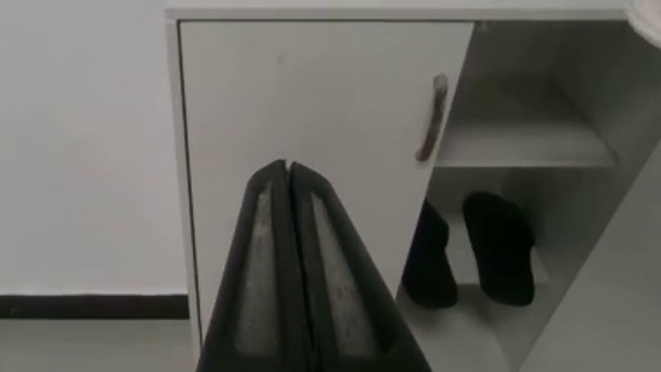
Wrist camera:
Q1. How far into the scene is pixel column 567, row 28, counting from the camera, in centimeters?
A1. 89.3

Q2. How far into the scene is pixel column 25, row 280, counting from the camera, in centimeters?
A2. 108.8

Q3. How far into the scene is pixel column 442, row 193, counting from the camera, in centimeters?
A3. 105.2

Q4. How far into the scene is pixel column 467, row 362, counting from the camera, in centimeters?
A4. 107.1

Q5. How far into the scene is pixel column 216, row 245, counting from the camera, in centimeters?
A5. 66.1

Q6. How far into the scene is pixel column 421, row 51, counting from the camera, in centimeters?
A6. 54.8

